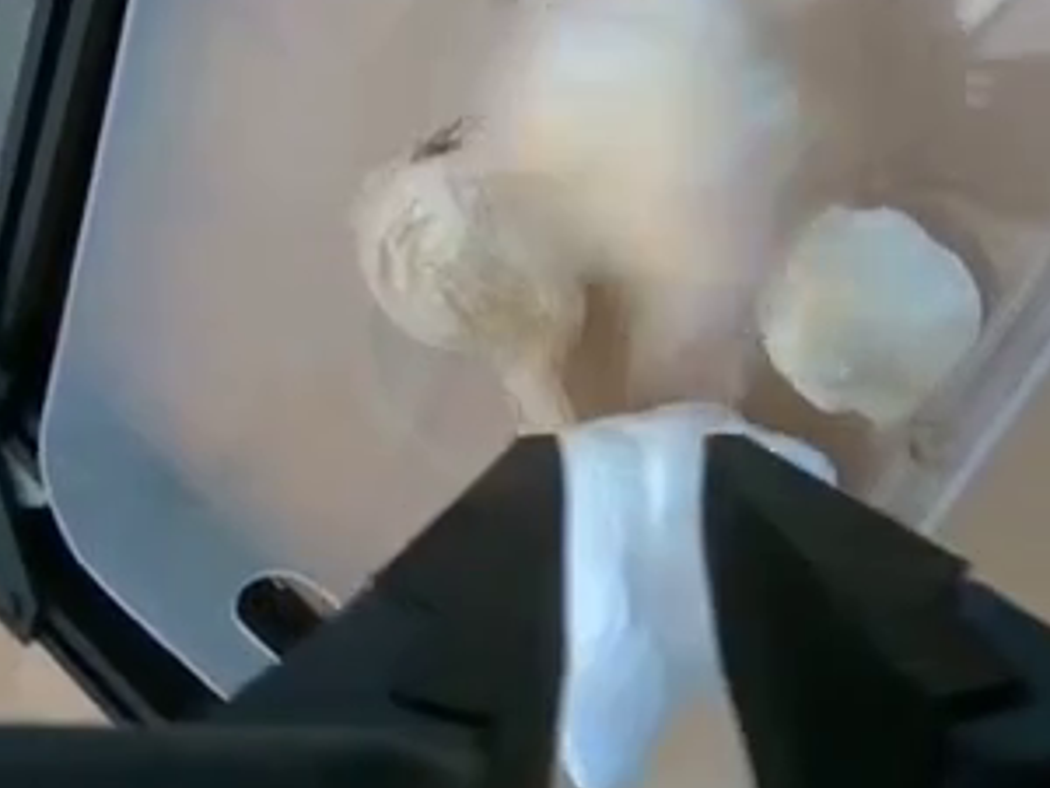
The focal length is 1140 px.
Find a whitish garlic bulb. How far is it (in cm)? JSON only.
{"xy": [873, 302], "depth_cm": 19.0}
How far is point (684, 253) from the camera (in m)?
0.206
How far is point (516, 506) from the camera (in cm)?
8.8
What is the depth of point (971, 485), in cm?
20.4
